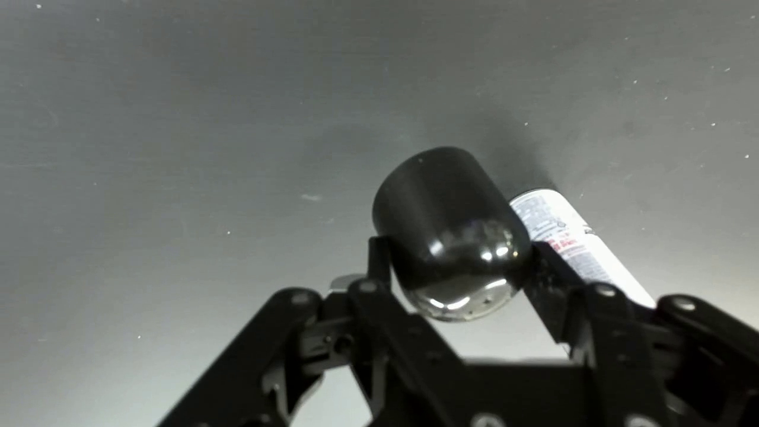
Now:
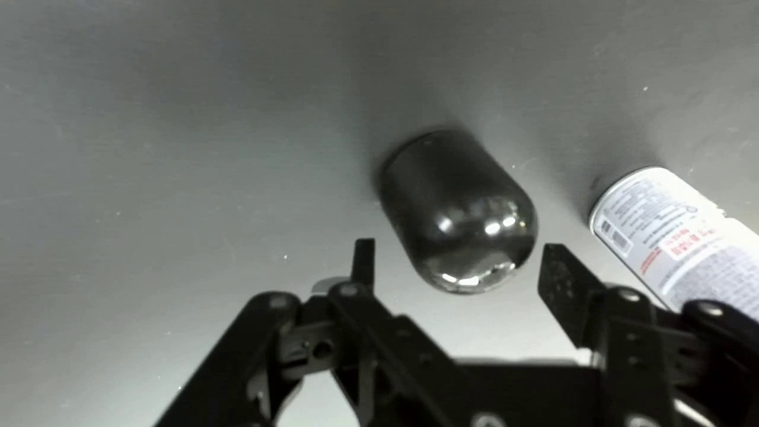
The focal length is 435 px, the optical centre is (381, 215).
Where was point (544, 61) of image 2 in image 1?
[437, 95]
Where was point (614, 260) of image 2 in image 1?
hidden
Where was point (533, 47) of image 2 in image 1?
[428, 84]
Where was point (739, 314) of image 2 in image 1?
on the gripper
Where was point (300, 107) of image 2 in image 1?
[241, 112]
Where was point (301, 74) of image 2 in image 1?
[242, 88]
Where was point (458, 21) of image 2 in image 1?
[365, 60]
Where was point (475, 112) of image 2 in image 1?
[384, 130]
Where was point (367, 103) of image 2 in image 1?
[295, 114]
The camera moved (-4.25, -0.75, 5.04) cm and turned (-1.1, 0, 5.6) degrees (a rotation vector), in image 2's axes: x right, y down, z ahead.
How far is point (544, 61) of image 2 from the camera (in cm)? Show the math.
Match in image 1: (437, 95)
Lens distortion: small
With the camera's turn undone = (437, 95) rotated by (1.1, 0, -5.6) degrees = (425, 81)
Disparity in x = 425 - 544 = -119 px
Pixels from centre = 425 - 381 = 44 px
Depth = (focal length * move right - pixels from centre * move ahead) / disparity = (435 * (-4.25) - 44 * 5.04) / (-119) = (-1848.75 - 221.76) / (-119) = -2070.51 / (-119) = 17.4 cm
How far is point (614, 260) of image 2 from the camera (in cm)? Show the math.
Match in image 1: hidden, so can't triangulate
Depth ~ 29.2 cm
